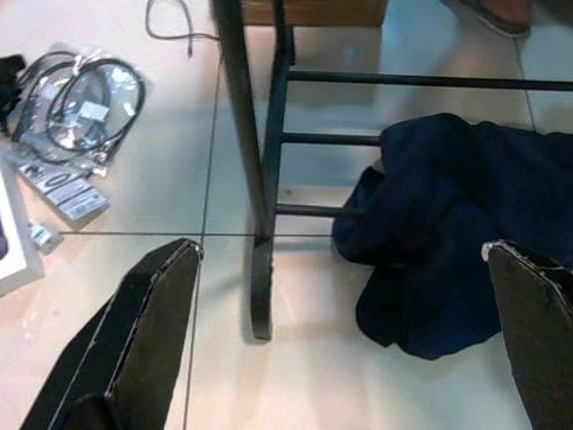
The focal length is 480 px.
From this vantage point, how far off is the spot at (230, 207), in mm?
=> 804 mm
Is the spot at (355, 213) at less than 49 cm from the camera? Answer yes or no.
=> no
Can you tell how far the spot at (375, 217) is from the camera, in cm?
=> 65.4 cm
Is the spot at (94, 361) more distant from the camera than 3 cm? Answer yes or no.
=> yes
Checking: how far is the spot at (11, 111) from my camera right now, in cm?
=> 86.1 cm
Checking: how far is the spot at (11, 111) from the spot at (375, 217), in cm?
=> 66.1 cm
